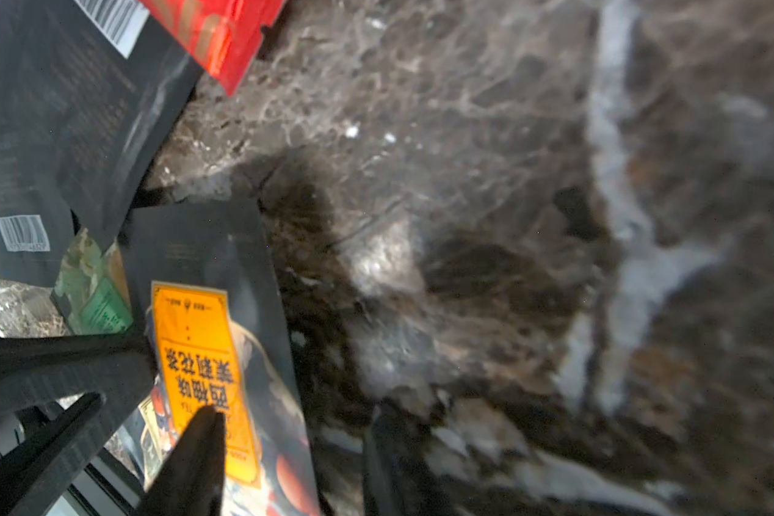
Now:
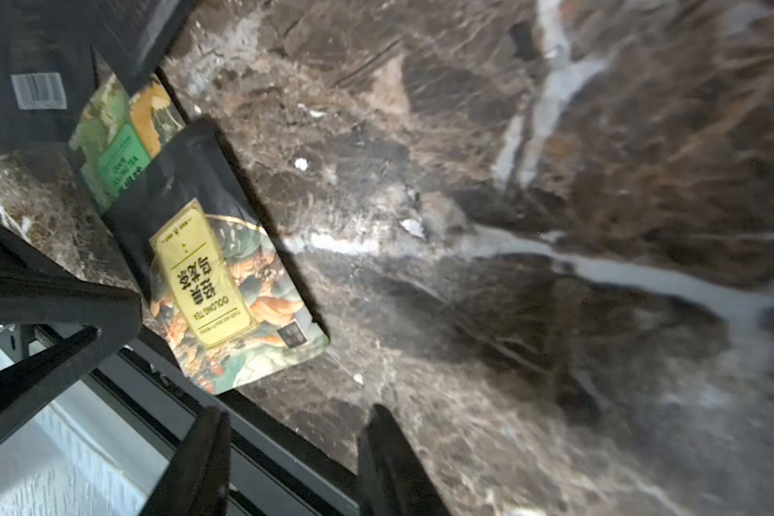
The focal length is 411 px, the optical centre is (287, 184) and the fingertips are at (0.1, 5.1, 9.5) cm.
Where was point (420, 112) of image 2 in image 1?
[440, 293]
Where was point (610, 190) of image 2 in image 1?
[756, 441]
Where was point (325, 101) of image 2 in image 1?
[317, 267]
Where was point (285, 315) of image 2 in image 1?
[299, 500]
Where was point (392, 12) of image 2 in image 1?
[386, 167]
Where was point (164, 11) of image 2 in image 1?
[127, 159]
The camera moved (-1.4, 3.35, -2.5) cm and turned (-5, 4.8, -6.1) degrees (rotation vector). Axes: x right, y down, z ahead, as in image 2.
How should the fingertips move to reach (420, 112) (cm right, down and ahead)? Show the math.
Same point in image 1: (440, 293)
Lens distortion: small
Without the rotation = (440, 293) rotated by (5, -4.8, 6.1) degrees = (389, 266)
Disparity in y = 266 - 112 = 154 px
Pixels from centre = 266 - 184 = 82 px
Depth = (focal length * move down - pixels from centre * move ahead) / disparity = (411 * 3.35 - 82 * (-2.5)) / 154 = (1376.85 - (-205)) / 154 = 1581.85 / 154 = 10.3 cm
Right of the camera = (x - centre x) * depth / focal length = (420 - 287) * 10.3 / 411 = 3.3 cm
Down from the camera = (y - centre y) * depth / focal length = (112 - 184) * 10.3 / 411 = -1.8 cm
Offset = (right, down, depth) - fingertips = (3.3, -1.8, 10.3) - (0.1, 5.1, 9.5) = (3.2, -6.9, 0.8) cm
Between the fingers? no
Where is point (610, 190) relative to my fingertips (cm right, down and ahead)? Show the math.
Same point in image 1: (756, 441)
Lens distortion: small
Without the rotation = (756, 441) rotated by (5, -4.8, 6.1) degrees = (640, 416)
Disparity in y = 416 - 190 = 226 px
Pixels from centre = 416 - 184 = 232 px
Depth = (focal length * move down - pixels from centre * move ahead) / disparity = (411 * 3.35 - 232 * (-2.5)) / 226 = (1376.85 - (-580)) / 226 = 1956.85 / 226 = 8.7 cm
Right of the camera = (x - centre x) * depth / focal length = (610 - 287) * 8.7 / 411 = 6.8 cm
Down from the camera = (y - centre y) * depth / focal length = (190 - 184) * 8.7 / 411 = 0.1 cm
Offset = (right, down, depth) - fingertips = (6.8, 0.1, 8.7) - (0.1, 5.1, 9.5) = (6.7, -5.0, -0.8) cm
Between the fingers? no
